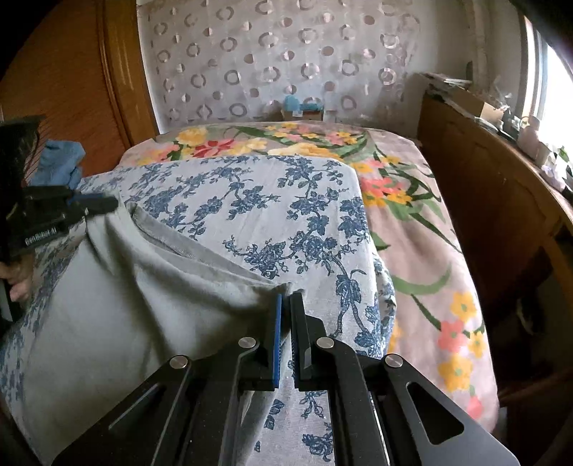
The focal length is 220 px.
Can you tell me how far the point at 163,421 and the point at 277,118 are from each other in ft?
6.42

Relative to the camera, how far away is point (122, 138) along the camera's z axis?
87.0 cm

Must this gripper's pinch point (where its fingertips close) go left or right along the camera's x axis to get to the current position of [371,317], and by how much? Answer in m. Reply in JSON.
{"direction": "right", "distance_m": 0.058}

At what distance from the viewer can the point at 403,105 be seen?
1.33m

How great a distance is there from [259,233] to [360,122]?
1.80 m

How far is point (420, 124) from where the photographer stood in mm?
1364

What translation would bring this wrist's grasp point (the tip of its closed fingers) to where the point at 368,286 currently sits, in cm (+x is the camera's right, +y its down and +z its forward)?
(6.1, -0.9, 2.5)

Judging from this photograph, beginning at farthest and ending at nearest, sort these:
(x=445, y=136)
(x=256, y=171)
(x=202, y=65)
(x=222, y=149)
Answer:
(x=202, y=65) → (x=445, y=136) → (x=222, y=149) → (x=256, y=171)

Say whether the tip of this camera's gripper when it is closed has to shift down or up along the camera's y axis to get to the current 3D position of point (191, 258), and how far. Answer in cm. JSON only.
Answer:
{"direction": "up", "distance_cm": 2.9}

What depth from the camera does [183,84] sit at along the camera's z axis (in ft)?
4.59

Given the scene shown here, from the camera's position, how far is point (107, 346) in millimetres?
117

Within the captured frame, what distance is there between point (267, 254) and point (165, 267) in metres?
0.08

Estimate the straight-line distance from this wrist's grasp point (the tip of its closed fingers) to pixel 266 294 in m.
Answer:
0.02

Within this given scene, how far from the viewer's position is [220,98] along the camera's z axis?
1.50 m

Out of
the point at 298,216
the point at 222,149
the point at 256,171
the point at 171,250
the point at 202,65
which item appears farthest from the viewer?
the point at 202,65

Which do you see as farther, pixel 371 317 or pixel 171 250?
pixel 171 250

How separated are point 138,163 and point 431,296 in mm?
1131

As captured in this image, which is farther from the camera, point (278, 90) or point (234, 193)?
point (278, 90)

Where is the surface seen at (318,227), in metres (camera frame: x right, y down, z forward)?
(0.031, -0.019, 0.196)

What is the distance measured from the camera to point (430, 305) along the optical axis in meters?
0.40

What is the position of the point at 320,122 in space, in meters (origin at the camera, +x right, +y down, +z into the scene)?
(0.204, -0.704, 1.086)

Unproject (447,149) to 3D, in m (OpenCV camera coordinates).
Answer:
(1.095, -0.668, 1.090)

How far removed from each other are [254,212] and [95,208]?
0.478 ft

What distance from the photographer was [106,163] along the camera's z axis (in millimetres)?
808

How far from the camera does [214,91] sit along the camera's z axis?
57.42 inches

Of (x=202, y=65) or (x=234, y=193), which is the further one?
(x=202, y=65)

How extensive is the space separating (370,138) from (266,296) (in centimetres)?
110.2
